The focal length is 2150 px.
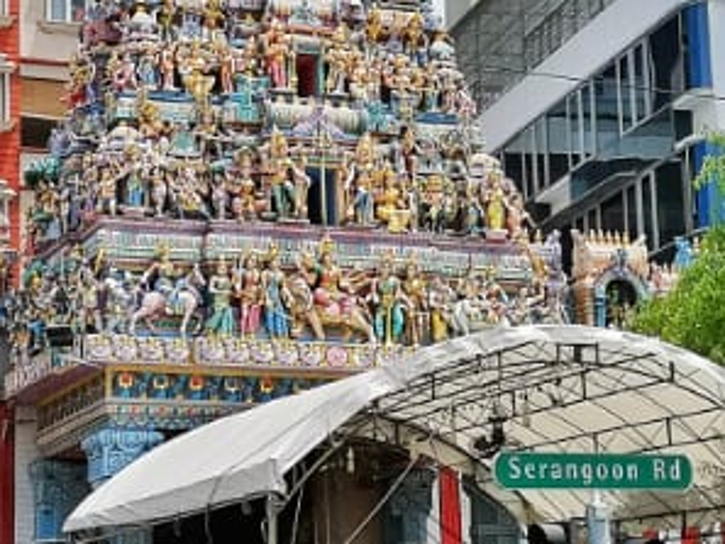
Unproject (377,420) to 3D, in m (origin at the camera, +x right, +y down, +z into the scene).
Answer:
(0.19, 1.93, 27.95)

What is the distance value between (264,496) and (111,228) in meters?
10.1

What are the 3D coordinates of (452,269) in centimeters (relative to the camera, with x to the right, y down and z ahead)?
(142, -4, 3430)

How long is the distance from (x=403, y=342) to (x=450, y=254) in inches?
71.0

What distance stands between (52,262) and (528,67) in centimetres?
3265

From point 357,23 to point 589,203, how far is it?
72.3 feet

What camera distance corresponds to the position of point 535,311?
34.9 metres

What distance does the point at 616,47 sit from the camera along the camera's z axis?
189ft

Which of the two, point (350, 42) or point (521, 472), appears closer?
point (521, 472)

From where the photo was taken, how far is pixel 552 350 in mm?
23827

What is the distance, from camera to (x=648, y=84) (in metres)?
55.2

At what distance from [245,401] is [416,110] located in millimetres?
6103

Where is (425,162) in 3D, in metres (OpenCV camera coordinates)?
(1.02, -1.78, 35.04)

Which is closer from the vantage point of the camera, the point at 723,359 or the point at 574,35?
the point at 723,359

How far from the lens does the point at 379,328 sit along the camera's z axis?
1316 inches

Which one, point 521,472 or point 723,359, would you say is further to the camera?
point 723,359

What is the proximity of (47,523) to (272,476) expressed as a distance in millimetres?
12700

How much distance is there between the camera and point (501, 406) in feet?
91.2

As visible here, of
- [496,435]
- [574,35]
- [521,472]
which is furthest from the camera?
[574,35]

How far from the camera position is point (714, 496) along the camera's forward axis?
26.9 metres

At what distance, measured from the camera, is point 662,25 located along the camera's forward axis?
55303 millimetres

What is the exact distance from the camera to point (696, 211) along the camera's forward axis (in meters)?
52.5

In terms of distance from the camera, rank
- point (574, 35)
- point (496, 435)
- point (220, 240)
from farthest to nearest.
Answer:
point (574, 35)
point (220, 240)
point (496, 435)
